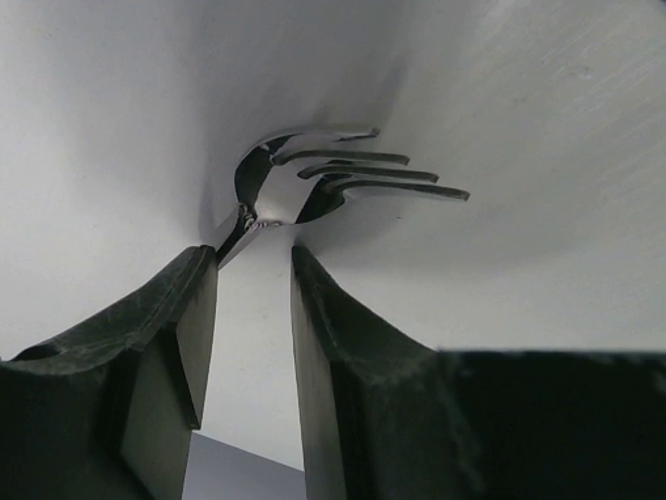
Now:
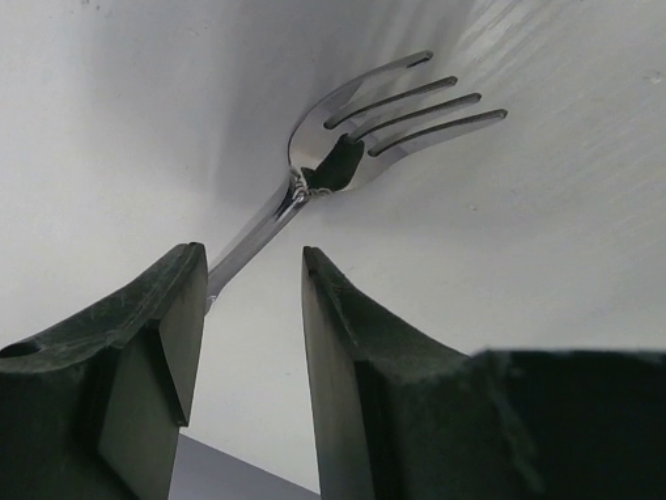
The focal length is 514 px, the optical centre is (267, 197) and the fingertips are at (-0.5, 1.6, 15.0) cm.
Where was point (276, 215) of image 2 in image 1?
[231, 240]
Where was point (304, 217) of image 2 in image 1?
[258, 245]
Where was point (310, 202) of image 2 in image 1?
[264, 231]
